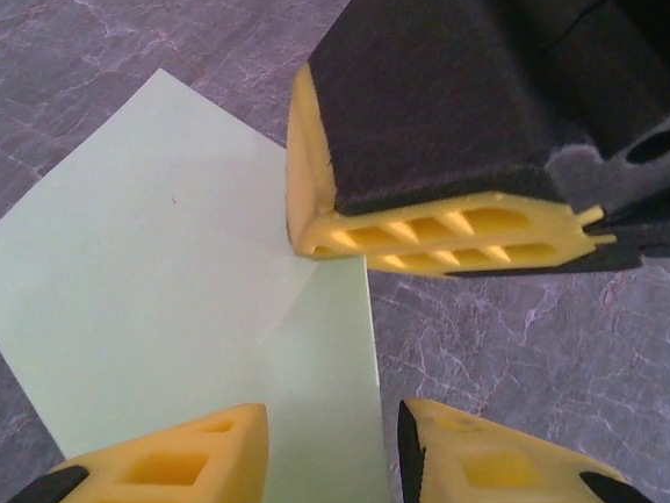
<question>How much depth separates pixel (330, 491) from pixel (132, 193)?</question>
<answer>~5.2 cm</answer>
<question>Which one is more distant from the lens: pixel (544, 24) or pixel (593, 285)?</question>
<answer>pixel (593, 285)</answer>
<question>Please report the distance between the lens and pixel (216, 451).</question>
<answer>~7.1 cm</answer>
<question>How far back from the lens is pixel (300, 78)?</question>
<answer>~8.9 cm</answer>
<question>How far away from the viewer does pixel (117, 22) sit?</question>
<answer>~21.3 cm</answer>
